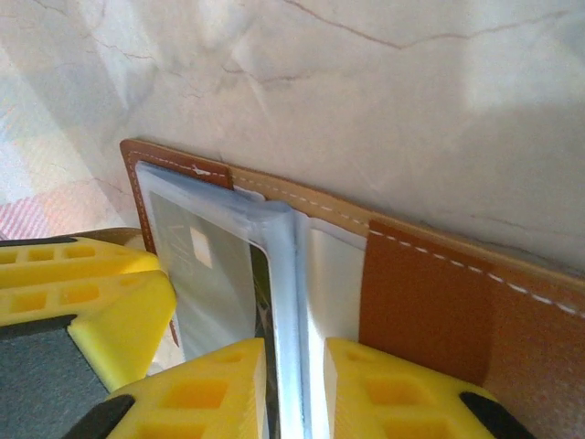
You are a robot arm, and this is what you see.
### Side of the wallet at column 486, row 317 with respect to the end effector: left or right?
right

